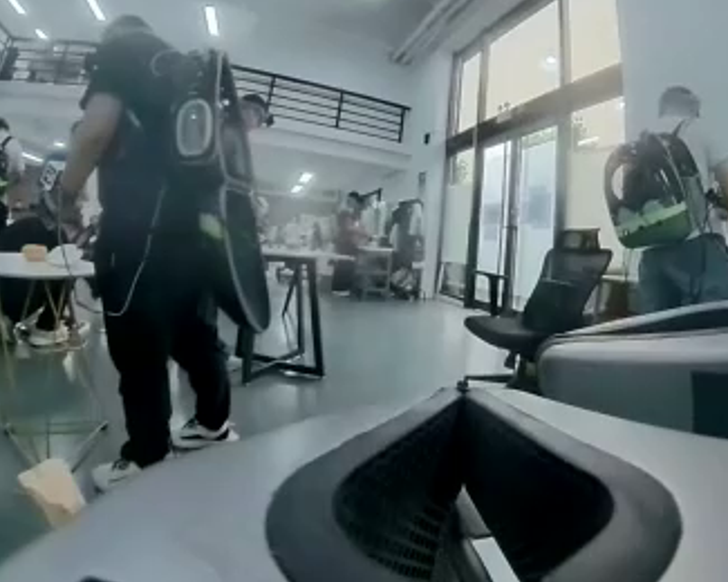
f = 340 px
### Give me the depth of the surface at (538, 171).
328.8 cm.

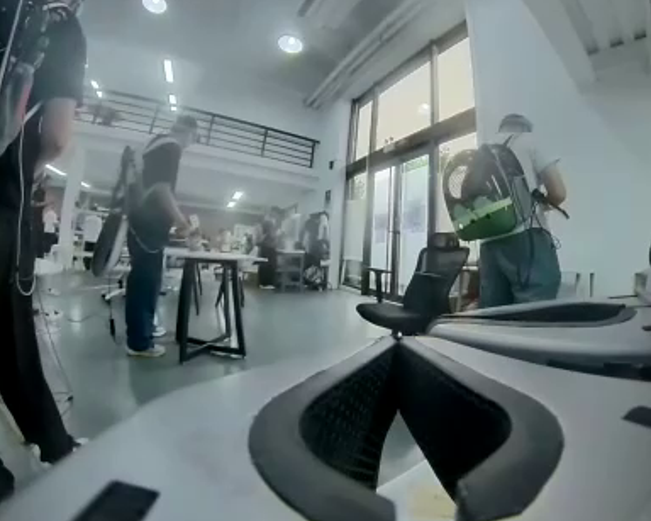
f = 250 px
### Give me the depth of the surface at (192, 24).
408.4 cm.

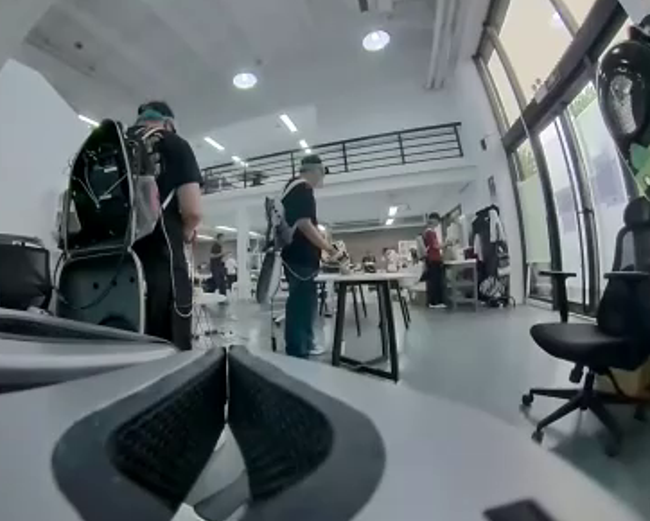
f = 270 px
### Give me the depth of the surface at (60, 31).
256.7 cm.

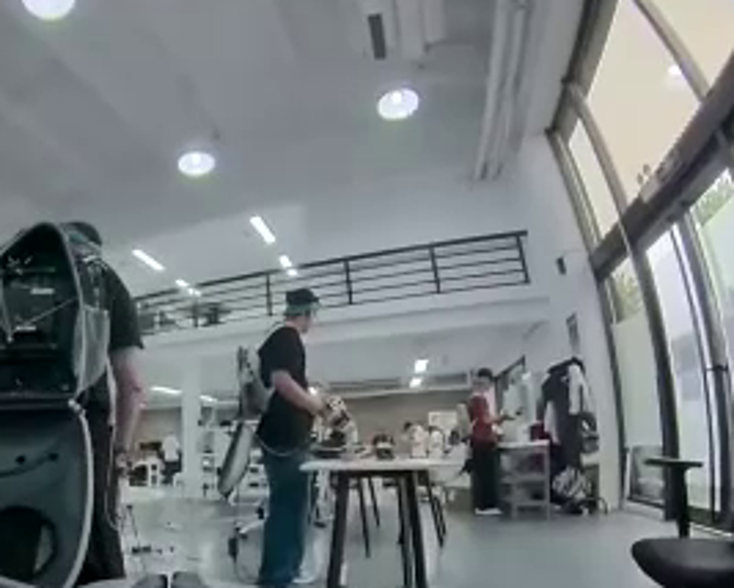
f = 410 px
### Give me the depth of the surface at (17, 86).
427.0 cm.

